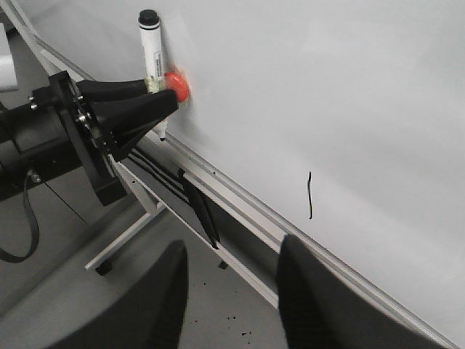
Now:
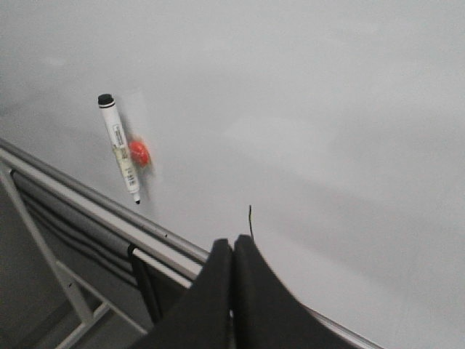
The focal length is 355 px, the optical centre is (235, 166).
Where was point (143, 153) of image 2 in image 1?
[182, 89]
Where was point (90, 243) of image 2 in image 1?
[143, 157]
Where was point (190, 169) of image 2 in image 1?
[239, 117]
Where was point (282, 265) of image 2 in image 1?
[344, 237]
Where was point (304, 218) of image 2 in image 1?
[382, 204]
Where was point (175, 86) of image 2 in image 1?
[218, 12]
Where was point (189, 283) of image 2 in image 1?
[239, 216]
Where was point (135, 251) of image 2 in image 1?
[185, 175]
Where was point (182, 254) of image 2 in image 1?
[231, 191]
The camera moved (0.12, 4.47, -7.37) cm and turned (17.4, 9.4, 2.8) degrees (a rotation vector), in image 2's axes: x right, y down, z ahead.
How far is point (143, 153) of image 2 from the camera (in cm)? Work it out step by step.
In image 1: (182, 89)
Lens distortion: small
Without the rotation = (182, 89) rotated by (-17.4, -9.4, -2.8) degrees = (120, 202)
Shift in y = 202 - 153 = 49 px
Pixels from centre = 202 - 166 = 36 px
Depth = (focal length × move down - pixels from centre × move ahead) / shift = (355 × 4.47 - 36 × (-7.37)) / 49 = (1586.85 - (-265.32)) / 49 = 1852.17 / 49 = 37.8 cm
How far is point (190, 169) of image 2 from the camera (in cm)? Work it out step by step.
In image 1: (239, 117)
Lens distortion: small
Without the rotation = (239, 117) rotated by (-17.4, -9.4, -2.8) degrees = (180, 227)
Shift in y = 227 - 169 = 58 px
Pixels from centre = 227 - 166 = 61 px
Depth = (focal length × move down - pixels from centre × move ahead) / shift = (355 × 4.47 - 61 × (-7.37)) / 58 = (1586.85 - (-449.57)) / 58 = 2036.42 / 58 = 35.1 cm
